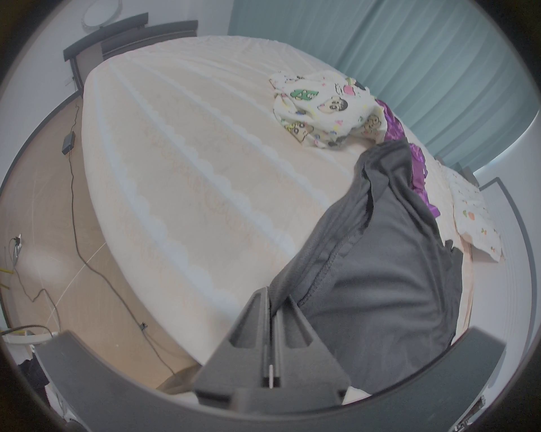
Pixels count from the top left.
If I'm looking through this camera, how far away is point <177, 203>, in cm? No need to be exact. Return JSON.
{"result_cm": 12}
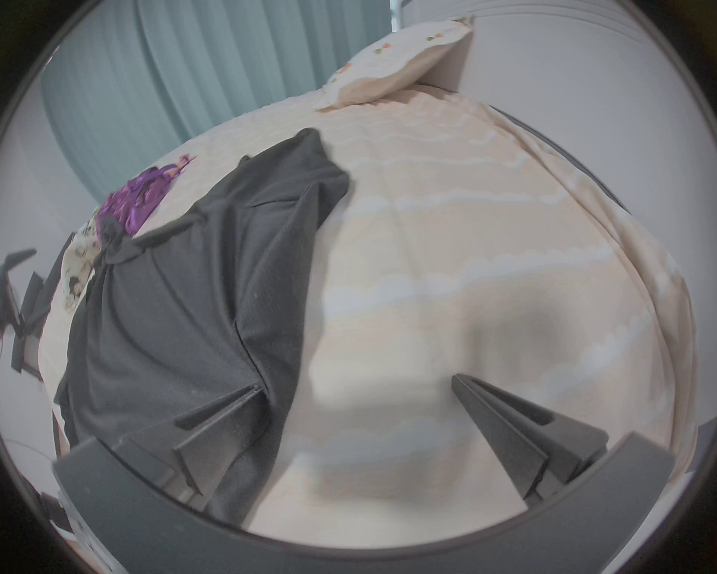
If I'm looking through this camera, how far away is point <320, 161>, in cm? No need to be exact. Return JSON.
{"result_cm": 17}
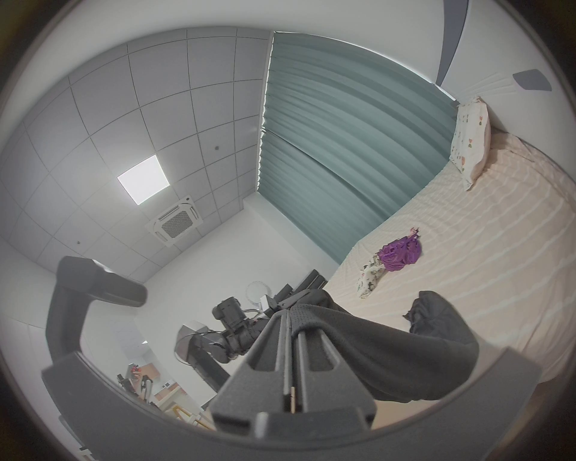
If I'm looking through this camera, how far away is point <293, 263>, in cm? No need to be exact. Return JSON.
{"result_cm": 353}
